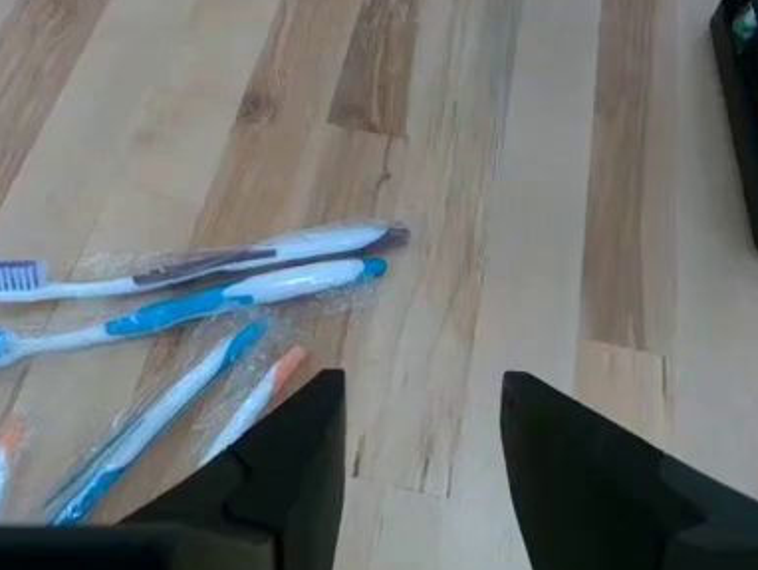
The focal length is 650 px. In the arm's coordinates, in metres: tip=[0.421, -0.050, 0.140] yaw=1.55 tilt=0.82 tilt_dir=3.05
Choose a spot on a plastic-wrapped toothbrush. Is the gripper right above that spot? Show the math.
Plastic-wrapped toothbrush: pixel (82, 491)
Where the gripper would land: (360, 511)
Error right in the picture: about -0.102 m
Error up in the picture: about 0.005 m
Picture right, in the arm's axes = (cos(yaw), sin(yaw)) = (cos(1.55), sin(1.55)) = (0.021, 1.000)
Picture up, in the arm's axes = (-sin(yaw), cos(yaw)) = (-1.000, 0.021)
Move = error right * picture right + error up * picture up = -0.102 * (0.021, 1.000) + 0.005 * (-1.000, 0.021) = (-0.007, -0.102) m
New position = tip + move = (0.421, -0.050) + (-0.007, -0.102) = (0.414, -0.152) m
Length of the move = sqrt((-0.007)^2 + (-0.102)^2) = 0.102 m
Lined up (within 0.02 m)? 0.102 >= 0.02, so no
